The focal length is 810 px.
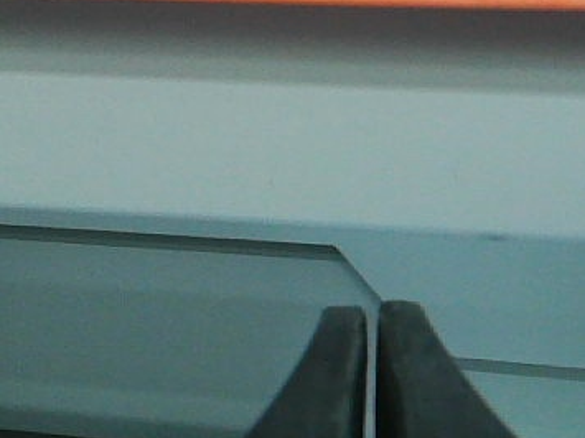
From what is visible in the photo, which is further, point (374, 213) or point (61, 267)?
point (61, 267)

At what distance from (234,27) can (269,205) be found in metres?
0.058

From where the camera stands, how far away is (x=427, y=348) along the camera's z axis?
0.346 feet

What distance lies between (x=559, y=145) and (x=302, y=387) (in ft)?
0.561

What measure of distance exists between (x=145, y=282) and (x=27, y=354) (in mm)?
172

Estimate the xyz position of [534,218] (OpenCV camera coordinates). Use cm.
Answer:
(7.6, 0.0, 25.1)

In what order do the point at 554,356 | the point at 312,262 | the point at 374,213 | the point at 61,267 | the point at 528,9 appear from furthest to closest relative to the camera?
1. the point at 61,267
2. the point at 312,262
3. the point at 554,356
4. the point at 374,213
5. the point at 528,9

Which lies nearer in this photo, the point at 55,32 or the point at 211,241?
the point at 55,32

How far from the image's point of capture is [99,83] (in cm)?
27.1

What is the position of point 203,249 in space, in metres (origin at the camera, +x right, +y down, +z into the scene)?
(-0.101, 0.034, 0.968)

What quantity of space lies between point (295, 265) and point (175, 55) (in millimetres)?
691

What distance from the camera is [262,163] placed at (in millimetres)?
266

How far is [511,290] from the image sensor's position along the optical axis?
868mm

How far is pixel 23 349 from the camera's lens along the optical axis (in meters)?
1.030

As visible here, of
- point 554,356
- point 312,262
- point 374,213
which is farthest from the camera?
point 312,262

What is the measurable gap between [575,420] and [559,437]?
26 millimetres

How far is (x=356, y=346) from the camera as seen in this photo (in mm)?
110

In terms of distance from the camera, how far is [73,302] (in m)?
1.012

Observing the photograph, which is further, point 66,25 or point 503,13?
point 66,25

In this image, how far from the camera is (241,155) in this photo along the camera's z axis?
0.874ft

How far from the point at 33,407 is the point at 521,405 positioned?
0.570m

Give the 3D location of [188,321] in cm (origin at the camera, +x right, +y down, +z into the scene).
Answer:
(-11.8, 11.8, 97.9)

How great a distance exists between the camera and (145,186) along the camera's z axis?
0.904 feet
